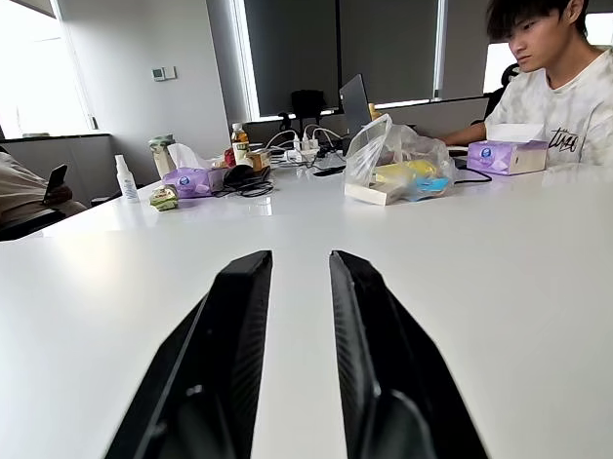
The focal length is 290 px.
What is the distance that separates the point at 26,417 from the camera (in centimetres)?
17.0

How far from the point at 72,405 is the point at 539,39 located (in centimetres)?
109.0

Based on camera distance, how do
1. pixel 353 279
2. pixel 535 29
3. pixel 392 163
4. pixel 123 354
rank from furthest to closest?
pixel 535 29
pixel 392 163
pixel 123 354
pixel 353 279

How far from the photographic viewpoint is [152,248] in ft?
1.41

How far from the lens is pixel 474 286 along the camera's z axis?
256mm

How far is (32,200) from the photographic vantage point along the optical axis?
1150 millimetres

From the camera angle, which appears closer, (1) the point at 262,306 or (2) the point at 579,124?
(1) the point at 262,306

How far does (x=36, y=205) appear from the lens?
1.15 metres

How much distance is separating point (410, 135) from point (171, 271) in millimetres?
511

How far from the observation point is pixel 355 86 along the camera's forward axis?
2.925ft

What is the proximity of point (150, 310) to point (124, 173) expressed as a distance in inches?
24.04

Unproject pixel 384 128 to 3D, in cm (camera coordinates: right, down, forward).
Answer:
(13.3, -17.3, 51.4)

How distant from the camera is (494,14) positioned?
0.80 meters

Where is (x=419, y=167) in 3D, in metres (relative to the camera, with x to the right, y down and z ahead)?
(0.223, -0.122, 0.588)

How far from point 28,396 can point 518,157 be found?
2.762 ft

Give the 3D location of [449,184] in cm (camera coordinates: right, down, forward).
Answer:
(27.5, -8.6, 57.2)

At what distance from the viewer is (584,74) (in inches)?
29.40

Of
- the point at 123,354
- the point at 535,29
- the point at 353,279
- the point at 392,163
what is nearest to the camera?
the point at 353,279

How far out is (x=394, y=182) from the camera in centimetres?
54.6

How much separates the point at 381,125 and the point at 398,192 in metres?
0.12

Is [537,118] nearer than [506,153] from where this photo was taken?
No

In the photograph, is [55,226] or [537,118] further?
[537,118]

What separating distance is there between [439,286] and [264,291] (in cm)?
22.4
